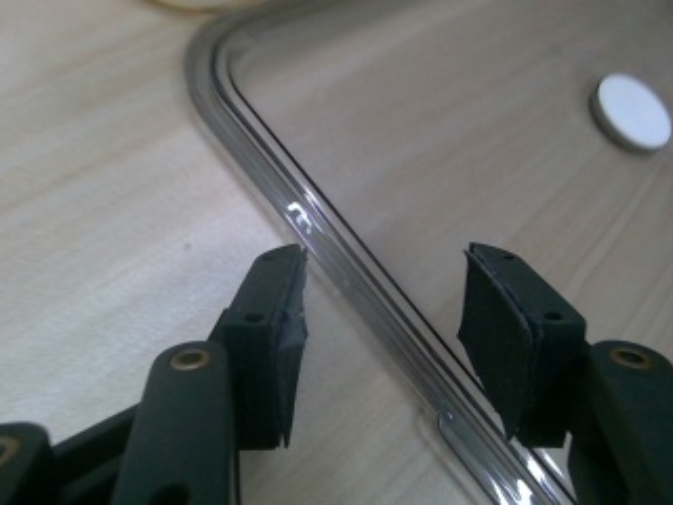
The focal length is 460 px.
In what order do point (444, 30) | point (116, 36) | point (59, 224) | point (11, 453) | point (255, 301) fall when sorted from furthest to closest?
point (444, 30), point (116, 36), point (59, 224), point (255, 301), point (11, 453)

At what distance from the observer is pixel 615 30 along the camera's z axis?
0.711 feet

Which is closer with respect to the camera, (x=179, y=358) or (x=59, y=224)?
(x=179, y=358)

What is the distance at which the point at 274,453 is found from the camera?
10.4cm

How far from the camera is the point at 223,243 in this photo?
0.119 meters

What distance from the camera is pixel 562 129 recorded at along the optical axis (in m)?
0.177

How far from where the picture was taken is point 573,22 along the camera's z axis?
0.208 meters

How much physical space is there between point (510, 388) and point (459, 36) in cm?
14.9

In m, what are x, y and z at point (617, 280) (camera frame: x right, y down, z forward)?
(0.097, 0.010, 0.156)

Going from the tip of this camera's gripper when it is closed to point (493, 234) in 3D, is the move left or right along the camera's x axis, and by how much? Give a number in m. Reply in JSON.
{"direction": "right", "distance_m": 0.040}

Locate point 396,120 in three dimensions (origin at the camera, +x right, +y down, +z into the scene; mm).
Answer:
(20, -44, 152)

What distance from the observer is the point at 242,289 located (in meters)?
0.079

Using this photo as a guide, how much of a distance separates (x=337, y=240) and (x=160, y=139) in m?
0.056

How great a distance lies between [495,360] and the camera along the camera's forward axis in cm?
8.3

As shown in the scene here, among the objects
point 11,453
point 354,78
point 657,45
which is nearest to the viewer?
point 11,453

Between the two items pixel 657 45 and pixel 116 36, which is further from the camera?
pixel 657 45

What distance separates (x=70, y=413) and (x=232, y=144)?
0.078m

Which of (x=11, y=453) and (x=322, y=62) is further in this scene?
(x=322, y=62)

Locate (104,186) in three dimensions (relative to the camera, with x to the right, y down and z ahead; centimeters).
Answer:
(-5.9, -1.7, 11.5)

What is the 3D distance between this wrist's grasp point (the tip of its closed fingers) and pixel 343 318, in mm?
16

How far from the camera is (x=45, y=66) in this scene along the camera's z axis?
122 mm

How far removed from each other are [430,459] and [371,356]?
2.9 cm

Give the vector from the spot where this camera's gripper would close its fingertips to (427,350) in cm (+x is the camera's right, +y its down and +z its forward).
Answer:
(1.4, 1.9, 1.2)

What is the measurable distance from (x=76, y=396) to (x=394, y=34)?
0.500 feet

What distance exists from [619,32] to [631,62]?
0.018 m

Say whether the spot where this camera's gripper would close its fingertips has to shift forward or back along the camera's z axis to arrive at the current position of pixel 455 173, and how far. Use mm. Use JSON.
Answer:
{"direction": "forward", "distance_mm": 38}

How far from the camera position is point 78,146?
11.7 centimetres
